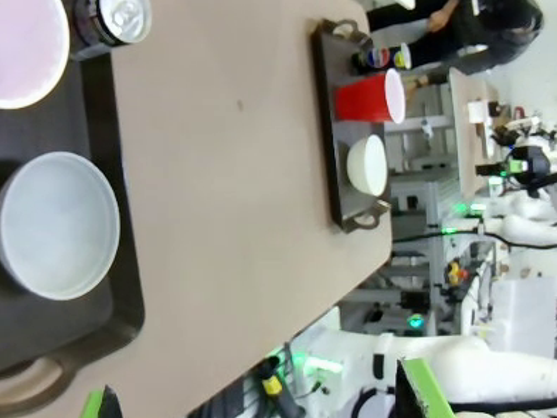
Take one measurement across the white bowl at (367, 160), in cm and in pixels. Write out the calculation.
Actual size ≈ 10.2 cm
Edge pixels: (367, 138), (367, 193)
Size in the image = 193 − 138 = 55 px
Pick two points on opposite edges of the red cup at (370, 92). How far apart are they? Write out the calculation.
Actual size ≈ 8.1 cm
Edge pixels: (370, 77), (370, 121)
Size in the image = 121 − 77 = 44 px
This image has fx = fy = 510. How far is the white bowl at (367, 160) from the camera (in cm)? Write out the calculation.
Depth = focal length × actual size / size in the image = 510 × 10.2 / 55 = 94.6 cm
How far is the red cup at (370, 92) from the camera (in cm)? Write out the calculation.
Depth = focal length × actual size / size in the image = 510 × 8.1 / 44 = 93.9 cm
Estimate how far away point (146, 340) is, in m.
0.517
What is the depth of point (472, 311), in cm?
275.8
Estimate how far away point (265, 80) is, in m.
0.743
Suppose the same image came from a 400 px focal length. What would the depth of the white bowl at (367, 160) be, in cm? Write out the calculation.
Depth = focal length × actual size / size in the image = 400 × 10.2 / 55 = 74.2 cm
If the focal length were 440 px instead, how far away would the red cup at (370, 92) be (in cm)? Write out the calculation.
Depth = focal length × actual size / size in the image = 440 × 8.1 / 44 = 81.0 cm
